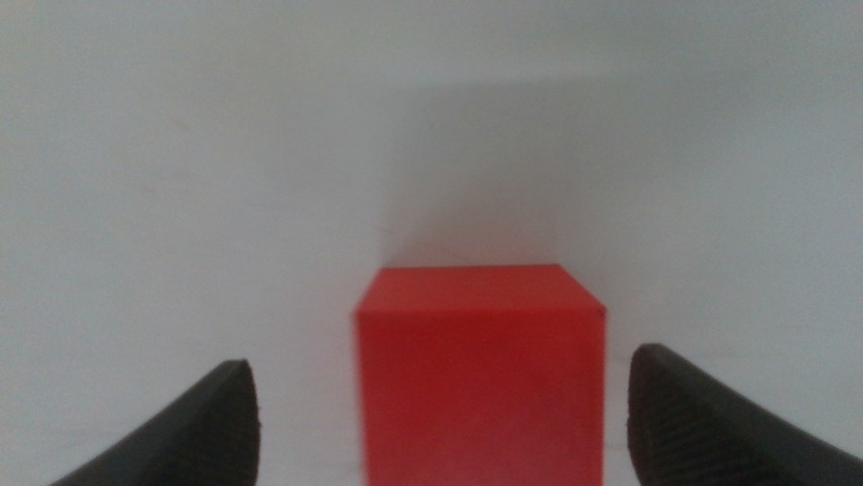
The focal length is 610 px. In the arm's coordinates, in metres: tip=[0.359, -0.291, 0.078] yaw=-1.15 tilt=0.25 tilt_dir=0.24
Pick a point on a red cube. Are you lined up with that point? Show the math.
Red cube: pixel (480, 336)
Spot straight below the gripper: (449, 392)
Offset right in the picture ≈ 0.007 m
Offset up in the picture ≈ 0.011 m
Picture right, in the arm's axes = (cos(yaw), sin(yaw)) = (cos(-1.15), sin(-1.15)) = (0.408, -0.913)
Picture up, in the arm's axes = (-sin(yaw), cos(yaw)) = (0.913, 0.408)
Move = offset right × picture right + offset up × picture up = 0.007 × (0.408, -0.913) + 0.011 × (0.913, 0.408) = (0.013, -0.002) m
New position = tip + move = (0.359, -0.291) + (0.013, -0.002) = (0.372, -0.293) m
Distance to move = √(0.013² + (-0.002)²) = 0.013 m
Lined up (within 0.02 m)? 0.013 < 0.02, so yes
